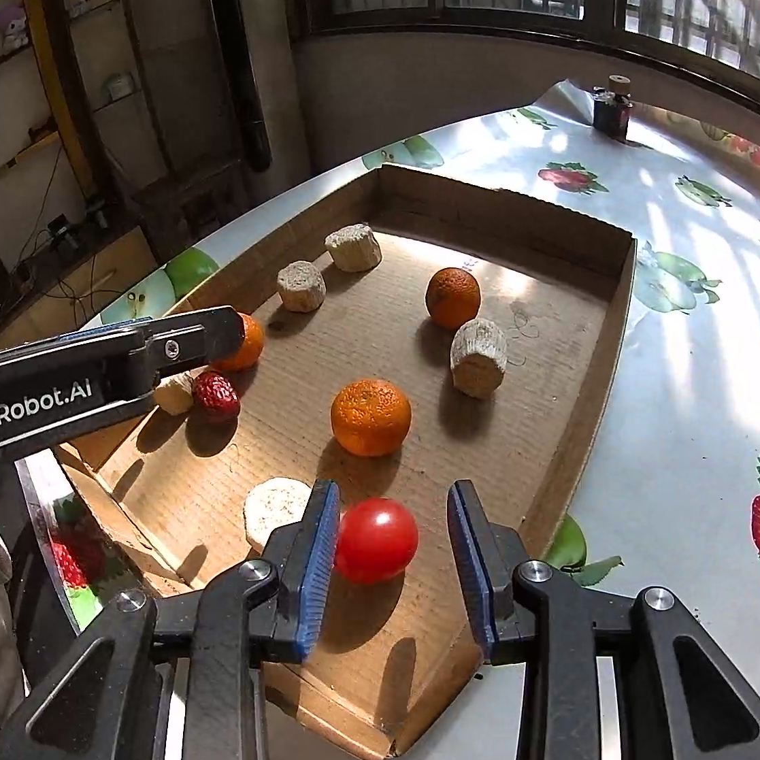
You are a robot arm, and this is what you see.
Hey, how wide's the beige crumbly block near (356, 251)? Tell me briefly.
The beige crumbly block near (356, 251) is roughly 3.1 cm across.

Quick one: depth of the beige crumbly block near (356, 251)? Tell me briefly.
In this image, the depth of the beige crumbly block near (356, 251) is roughly 25.5 cm.

